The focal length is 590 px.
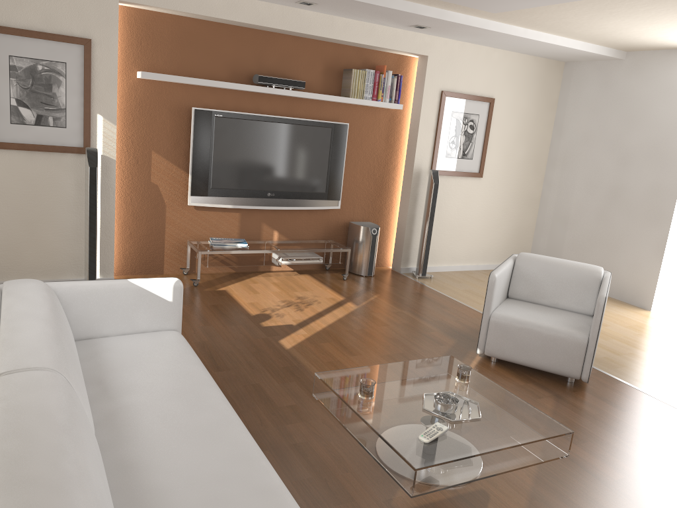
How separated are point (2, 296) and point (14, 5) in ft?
9.15

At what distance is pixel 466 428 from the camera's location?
2.62m

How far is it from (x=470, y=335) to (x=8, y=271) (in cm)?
374

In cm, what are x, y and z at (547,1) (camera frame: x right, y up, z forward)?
(143, 172, 401)

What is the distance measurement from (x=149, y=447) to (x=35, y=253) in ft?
10.7

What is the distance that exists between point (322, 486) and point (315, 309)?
8.04 feet

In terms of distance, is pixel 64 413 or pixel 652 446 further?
pixel 652 446

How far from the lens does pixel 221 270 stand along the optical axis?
579 centimetres

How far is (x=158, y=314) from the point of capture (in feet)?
10.3

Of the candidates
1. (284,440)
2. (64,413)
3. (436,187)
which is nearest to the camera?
(64,413)

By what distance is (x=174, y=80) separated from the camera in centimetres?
496

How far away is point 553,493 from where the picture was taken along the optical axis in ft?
8.94

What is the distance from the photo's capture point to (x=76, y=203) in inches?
188

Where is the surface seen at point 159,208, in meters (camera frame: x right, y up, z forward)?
(-1.63, 0.42, 5.36)

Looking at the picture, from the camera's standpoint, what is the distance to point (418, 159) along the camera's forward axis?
20.6 feet

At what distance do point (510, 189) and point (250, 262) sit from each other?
3.33 m

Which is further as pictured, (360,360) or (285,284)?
(285,284)

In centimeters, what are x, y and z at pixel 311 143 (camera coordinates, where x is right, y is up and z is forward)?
(-27, 109, 581)

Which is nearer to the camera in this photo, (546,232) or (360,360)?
(360,360)

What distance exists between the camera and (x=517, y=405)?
2904 millimetres

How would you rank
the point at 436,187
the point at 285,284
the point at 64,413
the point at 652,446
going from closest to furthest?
1. the point at 64,413
2. the point at 652,446
3. the point at 285,284
4. the point at 436,187

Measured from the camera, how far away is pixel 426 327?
15.8 feet

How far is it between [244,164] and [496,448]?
381 centimetres
